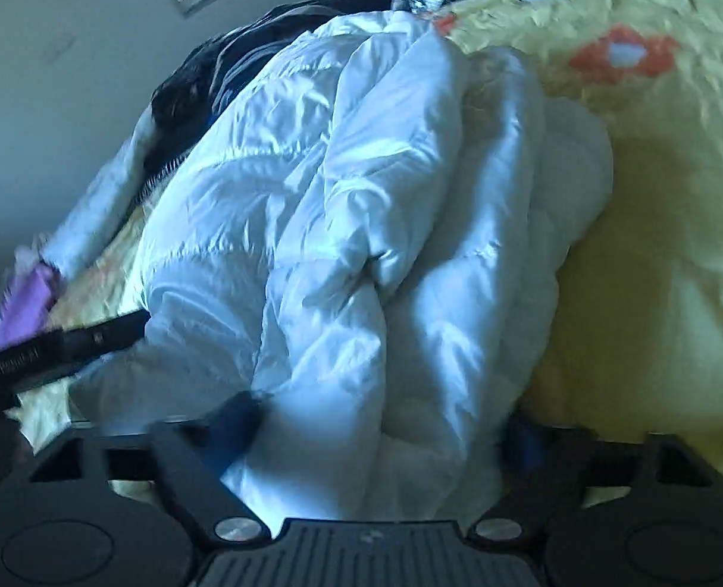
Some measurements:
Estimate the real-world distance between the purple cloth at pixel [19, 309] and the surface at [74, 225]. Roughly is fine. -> ~0.29 metres.
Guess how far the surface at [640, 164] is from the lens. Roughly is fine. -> ~0.19 metres.
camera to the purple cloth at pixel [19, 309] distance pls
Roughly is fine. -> ~0.76 metres.
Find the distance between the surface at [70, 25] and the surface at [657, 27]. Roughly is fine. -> ~2.22 metres.
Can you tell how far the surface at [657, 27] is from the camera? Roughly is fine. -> ~0.27 metres.
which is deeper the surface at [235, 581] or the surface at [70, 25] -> The surface at [70, 25].
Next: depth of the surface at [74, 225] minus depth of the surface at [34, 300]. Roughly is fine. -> ~0.22 metres.
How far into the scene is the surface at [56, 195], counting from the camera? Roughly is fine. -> ~1.72 metres.
